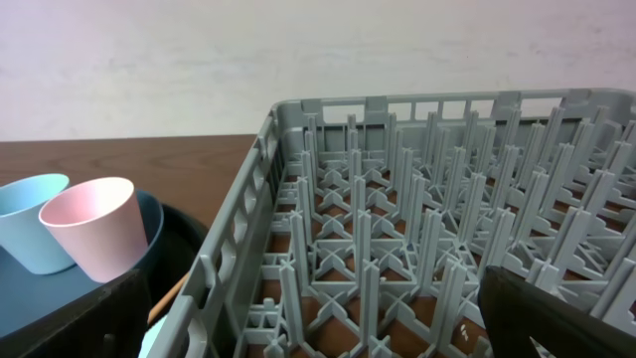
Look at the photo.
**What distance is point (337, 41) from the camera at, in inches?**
20.9

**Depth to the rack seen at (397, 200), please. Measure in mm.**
384

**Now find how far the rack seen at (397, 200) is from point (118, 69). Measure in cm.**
54.7

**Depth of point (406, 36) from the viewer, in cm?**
52.0

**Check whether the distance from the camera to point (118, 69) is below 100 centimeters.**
Yes.

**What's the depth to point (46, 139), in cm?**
66.8

